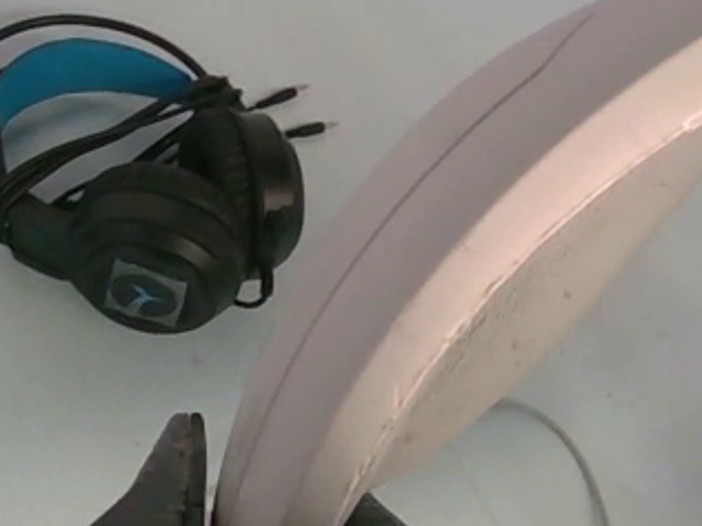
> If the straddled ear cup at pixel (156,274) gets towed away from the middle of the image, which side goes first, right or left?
left
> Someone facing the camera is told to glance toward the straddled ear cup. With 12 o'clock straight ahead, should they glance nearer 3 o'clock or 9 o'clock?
3 o'clock
